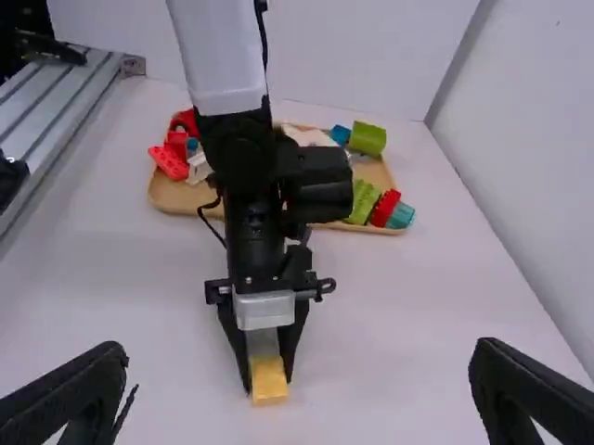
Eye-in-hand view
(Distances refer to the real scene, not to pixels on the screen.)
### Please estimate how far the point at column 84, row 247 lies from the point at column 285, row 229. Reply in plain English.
Straight-line distance, the point at column 84, row 247 to the point at column 285, row 229: 25.3 centimetres.

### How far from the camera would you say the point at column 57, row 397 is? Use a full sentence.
Relative to the camera, the point at column 57, row 397 sits at a depth of 6.9 centimetres.

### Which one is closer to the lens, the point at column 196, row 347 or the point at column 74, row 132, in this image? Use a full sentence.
Measured from the camera, the closer of the point at column 196, row 347 and the point at column 74, row 132 is the point at column 196, row 347.

